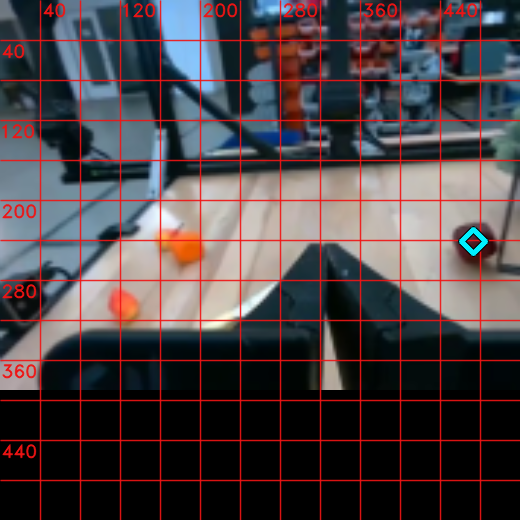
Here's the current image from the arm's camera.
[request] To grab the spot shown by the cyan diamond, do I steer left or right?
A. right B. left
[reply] A
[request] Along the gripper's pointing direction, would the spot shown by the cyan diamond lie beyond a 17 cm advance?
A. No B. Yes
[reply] B
